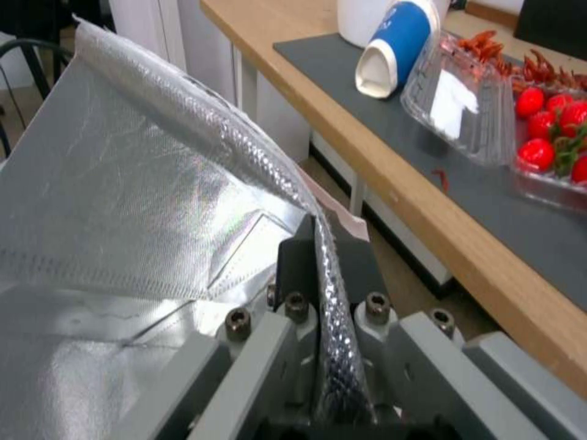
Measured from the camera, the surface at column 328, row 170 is 159.7 centimetres away.
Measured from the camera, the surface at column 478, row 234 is 24.0 centimetres away.
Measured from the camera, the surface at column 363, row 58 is 38.5 centimetres away.
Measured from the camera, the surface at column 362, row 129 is 34.8 centimetres away.
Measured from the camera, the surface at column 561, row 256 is 22.7 centimetres away.
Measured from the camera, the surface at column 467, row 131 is 30.3 centimetres away.
